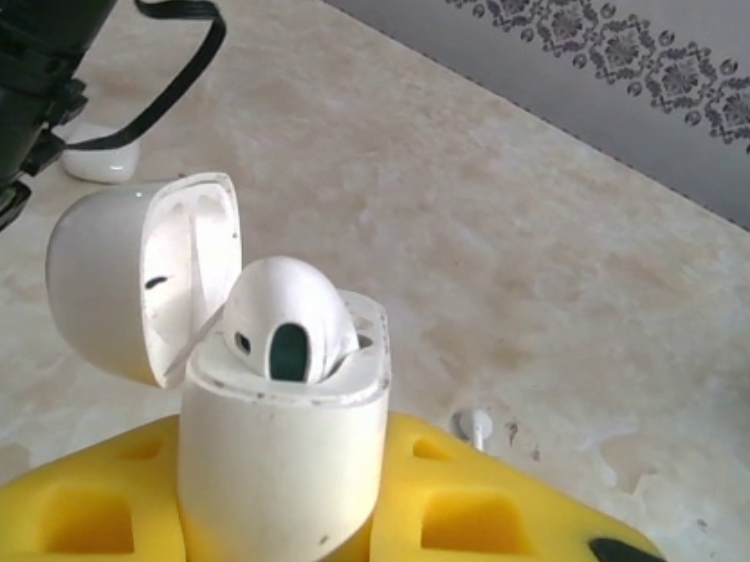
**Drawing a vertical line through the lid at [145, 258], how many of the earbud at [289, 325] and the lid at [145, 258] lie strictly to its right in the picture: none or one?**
one

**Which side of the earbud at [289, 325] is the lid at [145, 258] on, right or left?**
left

